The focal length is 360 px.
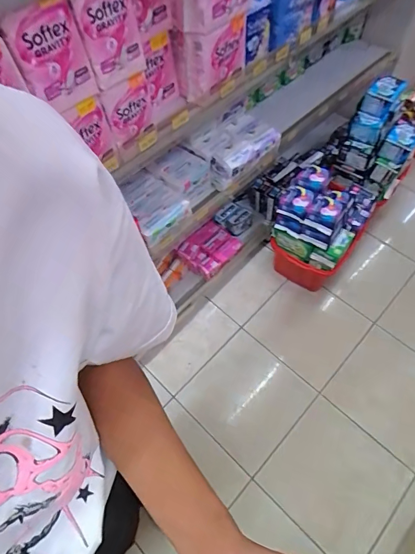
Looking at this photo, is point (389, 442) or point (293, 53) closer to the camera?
point (293, 53)

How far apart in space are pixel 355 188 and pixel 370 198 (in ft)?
0.375

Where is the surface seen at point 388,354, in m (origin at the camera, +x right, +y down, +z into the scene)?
(0.787, 0.339, 1.572)

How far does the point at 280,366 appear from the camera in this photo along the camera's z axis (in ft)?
5.065

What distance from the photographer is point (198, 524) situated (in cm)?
32.7

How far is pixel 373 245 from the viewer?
82.18 inches

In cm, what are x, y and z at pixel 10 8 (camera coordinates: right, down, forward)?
(-28.0, -38.0, 51.2)

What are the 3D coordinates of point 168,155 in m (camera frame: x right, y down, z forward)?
(-0.134, -0.421, 1.252)

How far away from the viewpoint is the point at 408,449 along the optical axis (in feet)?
4.370

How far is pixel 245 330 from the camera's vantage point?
1.643m

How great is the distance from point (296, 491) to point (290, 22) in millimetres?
1487

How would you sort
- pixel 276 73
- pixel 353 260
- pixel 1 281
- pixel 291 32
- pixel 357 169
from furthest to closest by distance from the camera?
pixel 353 260
pixel 357 169
pixel 276 73
pixel 291 32
pixel 1 281

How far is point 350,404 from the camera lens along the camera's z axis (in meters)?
1.424

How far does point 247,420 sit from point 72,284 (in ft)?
4.465

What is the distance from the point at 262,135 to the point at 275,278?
69.0 centimetres

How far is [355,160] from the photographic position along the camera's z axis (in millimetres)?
1690

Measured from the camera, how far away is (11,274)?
0.183 meters

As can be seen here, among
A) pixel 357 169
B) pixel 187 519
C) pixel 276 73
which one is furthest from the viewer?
pixel 357 169

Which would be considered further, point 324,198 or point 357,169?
point 357,169

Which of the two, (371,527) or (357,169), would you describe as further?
(357,169)

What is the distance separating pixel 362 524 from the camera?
44.68 inches

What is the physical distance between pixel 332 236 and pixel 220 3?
0.833m

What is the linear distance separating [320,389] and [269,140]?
0.997m
